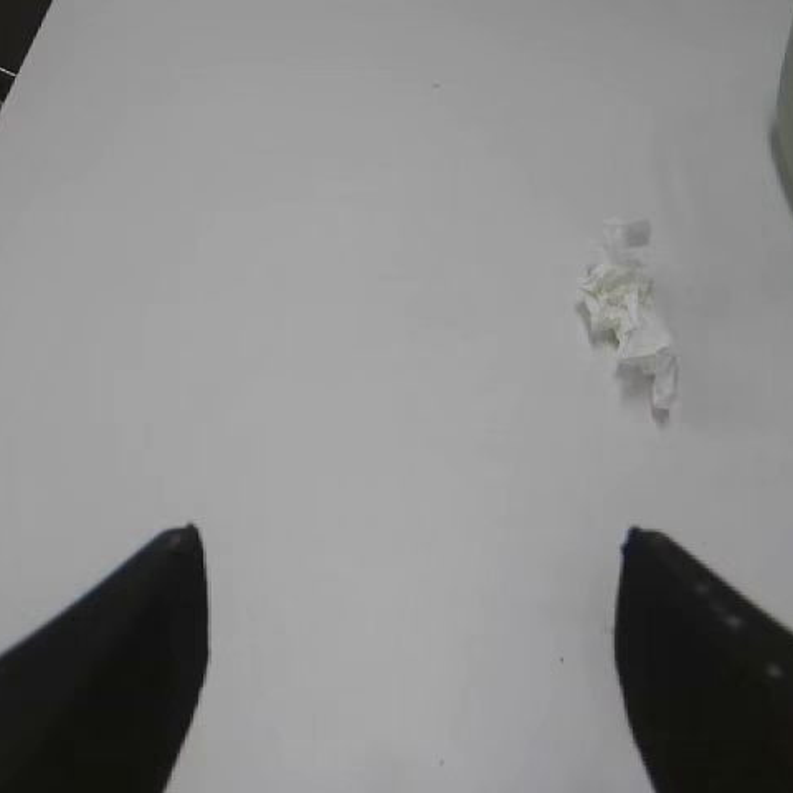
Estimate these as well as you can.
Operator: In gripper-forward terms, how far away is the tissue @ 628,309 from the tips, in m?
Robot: 0.273m
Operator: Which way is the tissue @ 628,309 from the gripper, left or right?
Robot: right
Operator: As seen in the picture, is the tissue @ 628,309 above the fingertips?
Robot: yes
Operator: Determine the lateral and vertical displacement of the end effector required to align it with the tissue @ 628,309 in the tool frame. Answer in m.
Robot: right: 0.107m, then down: 0.035m
